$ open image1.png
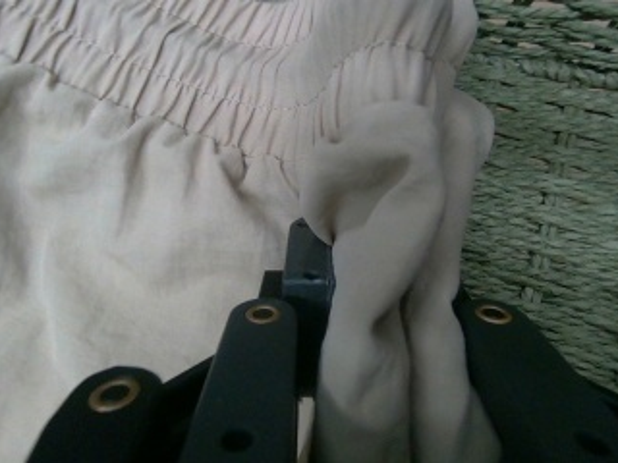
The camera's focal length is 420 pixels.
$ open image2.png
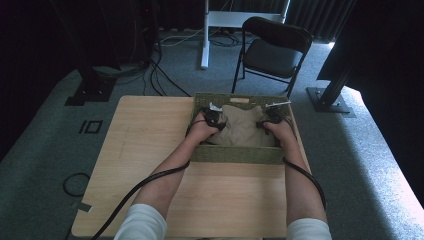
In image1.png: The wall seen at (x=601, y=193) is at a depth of 127 millimeters.
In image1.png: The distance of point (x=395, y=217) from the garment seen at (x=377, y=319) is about 17 millimeters.
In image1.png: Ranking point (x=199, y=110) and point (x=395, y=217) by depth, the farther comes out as point (x=199, y=110).
